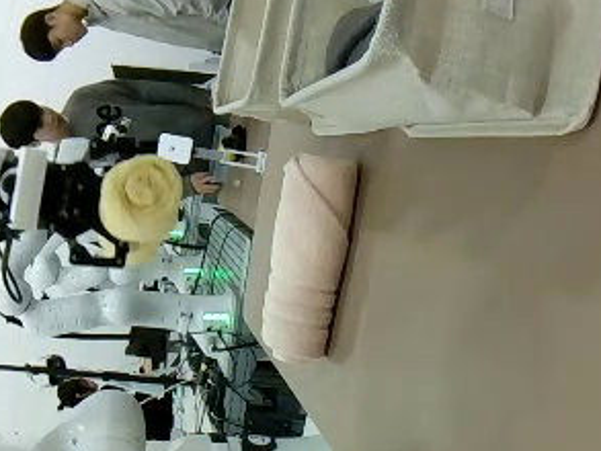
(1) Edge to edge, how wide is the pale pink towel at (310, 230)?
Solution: 7.3 centimetres
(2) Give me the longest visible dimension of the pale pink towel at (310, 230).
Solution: 21.4 centimetres
